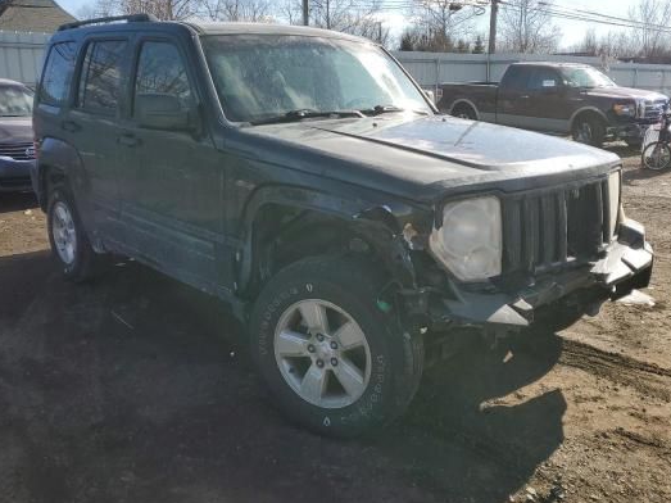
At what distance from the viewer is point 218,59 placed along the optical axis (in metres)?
3.93

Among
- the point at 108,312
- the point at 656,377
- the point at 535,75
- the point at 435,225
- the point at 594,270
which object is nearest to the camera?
the point at 435,225

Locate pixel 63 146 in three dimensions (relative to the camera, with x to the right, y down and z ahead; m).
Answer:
(-2.22, -0.85, 5.27)

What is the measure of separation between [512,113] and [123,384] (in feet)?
46.4

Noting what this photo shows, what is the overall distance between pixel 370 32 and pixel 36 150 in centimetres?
3129

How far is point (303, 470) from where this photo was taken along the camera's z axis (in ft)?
9.96

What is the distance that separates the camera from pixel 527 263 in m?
3.04

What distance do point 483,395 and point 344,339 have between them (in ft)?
3.41

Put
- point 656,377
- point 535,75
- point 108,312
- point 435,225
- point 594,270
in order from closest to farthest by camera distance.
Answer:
point 435,225 → point 594,270 → point 656,377 → point 108,312 → point 535,75

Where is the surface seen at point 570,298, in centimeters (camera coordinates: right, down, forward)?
(117, 23, 328)

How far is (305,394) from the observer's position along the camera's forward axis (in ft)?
10.9

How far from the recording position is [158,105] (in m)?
3.65

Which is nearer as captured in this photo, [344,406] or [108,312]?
[344,406]

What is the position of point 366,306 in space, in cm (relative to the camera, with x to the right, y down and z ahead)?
(14, 25, 298)

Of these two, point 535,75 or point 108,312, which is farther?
point 535,75

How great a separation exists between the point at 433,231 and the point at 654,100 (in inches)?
516

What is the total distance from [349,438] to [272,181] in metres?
1.35

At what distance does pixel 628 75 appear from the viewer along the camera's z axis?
2711 cm

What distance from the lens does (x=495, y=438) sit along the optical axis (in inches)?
129

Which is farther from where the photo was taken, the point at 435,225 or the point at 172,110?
the point at 172,110

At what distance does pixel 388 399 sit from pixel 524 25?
43.8 m

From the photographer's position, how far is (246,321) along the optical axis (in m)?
3.73

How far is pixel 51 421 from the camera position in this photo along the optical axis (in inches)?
137
